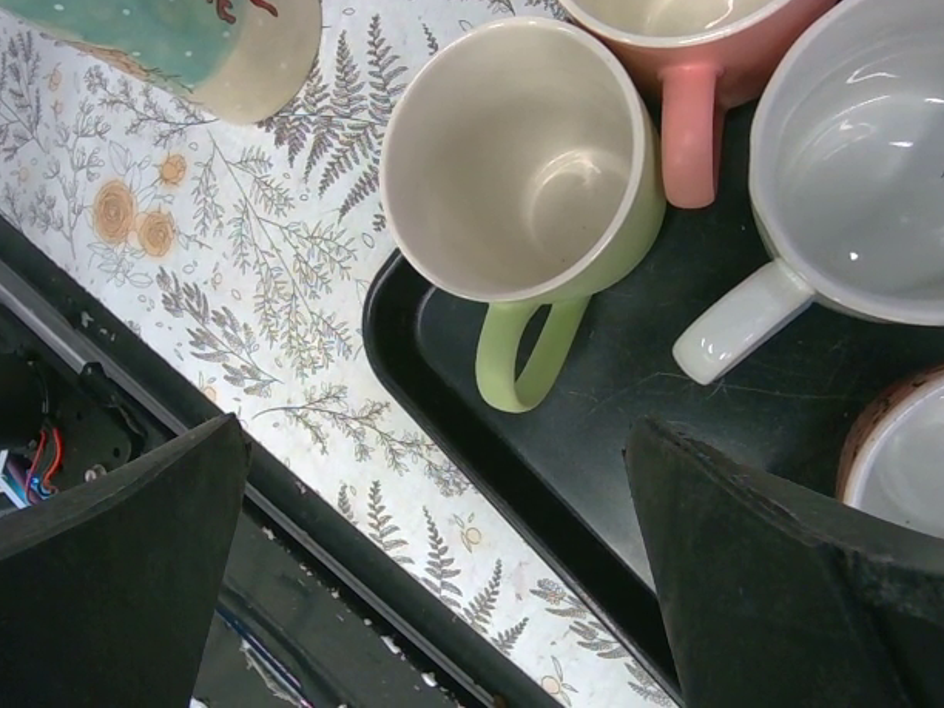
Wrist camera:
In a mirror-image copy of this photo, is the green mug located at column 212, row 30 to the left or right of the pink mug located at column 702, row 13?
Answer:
right
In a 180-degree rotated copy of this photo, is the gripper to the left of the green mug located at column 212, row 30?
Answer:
yes
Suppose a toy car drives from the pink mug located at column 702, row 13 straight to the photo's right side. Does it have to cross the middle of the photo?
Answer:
no
